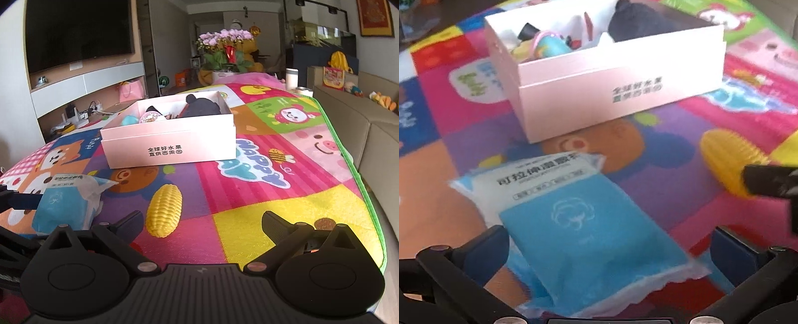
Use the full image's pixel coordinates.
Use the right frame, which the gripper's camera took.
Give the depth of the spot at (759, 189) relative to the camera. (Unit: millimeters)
169 mm
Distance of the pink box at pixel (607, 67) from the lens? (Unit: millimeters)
252 mm
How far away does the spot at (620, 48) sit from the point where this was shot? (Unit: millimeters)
248 mm
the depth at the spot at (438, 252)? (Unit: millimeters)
91 mm
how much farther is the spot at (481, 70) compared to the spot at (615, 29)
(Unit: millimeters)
69 mm
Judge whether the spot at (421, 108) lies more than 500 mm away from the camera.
no
